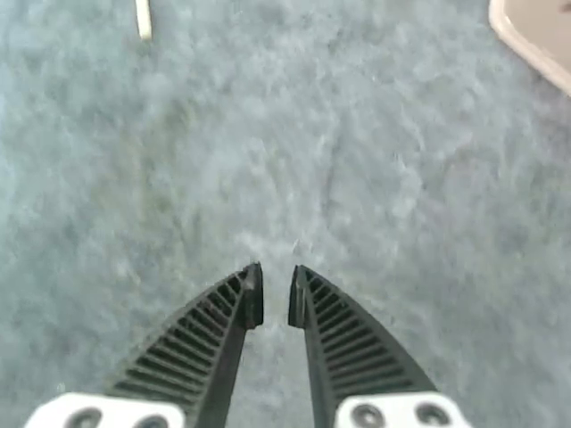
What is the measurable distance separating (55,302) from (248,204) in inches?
3.99

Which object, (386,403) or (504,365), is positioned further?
(504,365)

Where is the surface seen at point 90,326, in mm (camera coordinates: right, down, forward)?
(-95, 53, 189)

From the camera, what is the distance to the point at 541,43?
191 mm

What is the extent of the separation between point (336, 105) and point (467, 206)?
0.080m

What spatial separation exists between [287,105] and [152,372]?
14.4 centimetres

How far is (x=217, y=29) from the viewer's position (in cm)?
20.0

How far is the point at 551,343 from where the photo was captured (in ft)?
0.628

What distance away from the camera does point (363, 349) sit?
0.312 feet

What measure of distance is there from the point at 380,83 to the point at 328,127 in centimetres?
3.4

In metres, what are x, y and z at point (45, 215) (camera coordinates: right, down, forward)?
(-0.119, 0.000, 0.193)

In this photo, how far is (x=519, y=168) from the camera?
19.6 centimetres

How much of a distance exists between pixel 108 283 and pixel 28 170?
0.222 feet

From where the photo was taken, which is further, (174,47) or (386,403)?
(174,47)

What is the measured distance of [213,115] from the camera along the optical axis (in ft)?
0.645

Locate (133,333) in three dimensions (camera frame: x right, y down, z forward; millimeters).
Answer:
(-75, 56, 189)

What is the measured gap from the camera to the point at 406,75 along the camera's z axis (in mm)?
199

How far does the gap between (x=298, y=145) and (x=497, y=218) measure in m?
0.102

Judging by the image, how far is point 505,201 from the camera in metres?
0.195

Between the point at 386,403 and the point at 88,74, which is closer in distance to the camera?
the point at 386,403

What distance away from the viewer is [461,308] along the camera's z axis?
0.628ft
